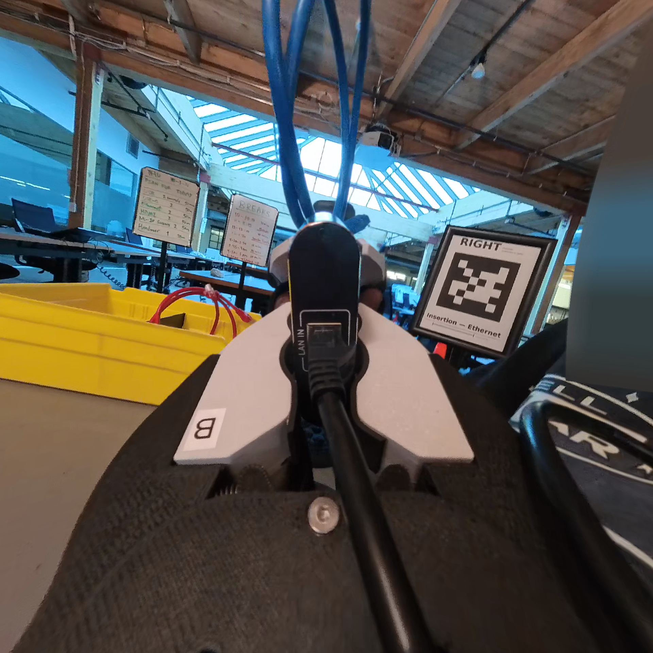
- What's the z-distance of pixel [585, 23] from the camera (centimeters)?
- Depth: 227.9 centimeters.
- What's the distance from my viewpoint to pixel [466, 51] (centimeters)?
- Estimated at 274.2 centimeters.
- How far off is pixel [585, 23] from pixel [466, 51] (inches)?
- About 35.8 inches.
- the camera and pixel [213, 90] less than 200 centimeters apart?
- no
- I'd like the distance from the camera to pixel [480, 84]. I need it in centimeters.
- Maybe 308.7 centimeters.
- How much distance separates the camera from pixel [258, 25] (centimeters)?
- Pixel [258, 25] sits about 308.3 centimeters away.
